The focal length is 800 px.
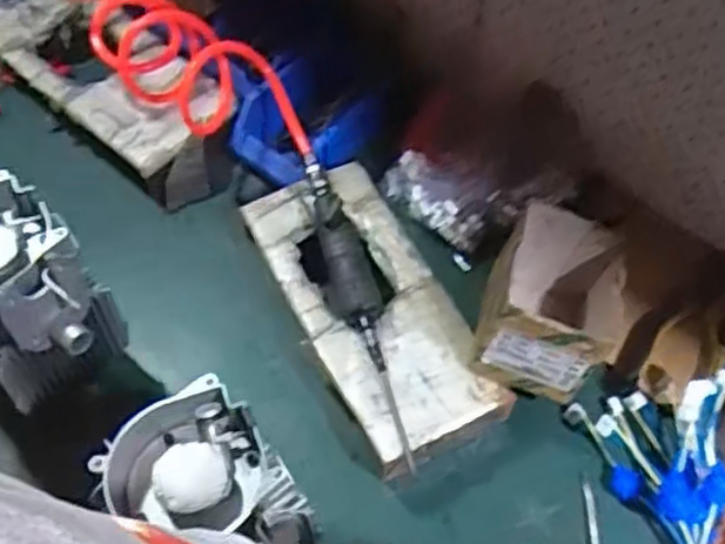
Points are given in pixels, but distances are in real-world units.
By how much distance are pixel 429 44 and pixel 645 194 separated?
296 millimetres

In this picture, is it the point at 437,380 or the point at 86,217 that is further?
the point at 86,217

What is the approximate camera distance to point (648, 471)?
72.9cm

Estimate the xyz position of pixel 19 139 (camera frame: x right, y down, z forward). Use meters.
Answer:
(-0.419, -0.161, 1.002)

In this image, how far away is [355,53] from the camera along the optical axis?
93.3 cm

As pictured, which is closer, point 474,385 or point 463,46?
point 474,385

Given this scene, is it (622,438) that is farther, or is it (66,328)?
(622,438)

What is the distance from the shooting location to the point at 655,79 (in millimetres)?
804

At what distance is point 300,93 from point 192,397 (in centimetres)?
47.7

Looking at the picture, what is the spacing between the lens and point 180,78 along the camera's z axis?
0.94 metres

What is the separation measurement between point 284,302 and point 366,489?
0.687 ft

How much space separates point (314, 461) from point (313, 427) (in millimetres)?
34

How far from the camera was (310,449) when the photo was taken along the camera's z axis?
768 millimetres

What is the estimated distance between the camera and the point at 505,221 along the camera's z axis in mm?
877

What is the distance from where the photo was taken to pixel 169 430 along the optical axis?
1.958 ft

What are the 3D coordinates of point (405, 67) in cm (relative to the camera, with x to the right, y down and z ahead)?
(5.1, -23.7, 94.9)

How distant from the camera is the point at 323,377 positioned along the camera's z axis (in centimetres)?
79.0

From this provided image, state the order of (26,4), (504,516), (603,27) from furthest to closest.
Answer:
(26,4), (603,27), (504,516)

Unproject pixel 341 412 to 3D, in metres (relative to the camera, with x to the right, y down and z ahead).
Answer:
(-0.020, 0.136, 0.766)

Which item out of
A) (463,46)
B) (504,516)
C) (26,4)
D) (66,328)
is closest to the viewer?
(66,328)

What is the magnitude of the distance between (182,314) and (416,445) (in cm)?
35.9

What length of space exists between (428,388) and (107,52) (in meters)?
0.55

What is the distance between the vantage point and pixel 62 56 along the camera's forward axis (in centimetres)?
102.0
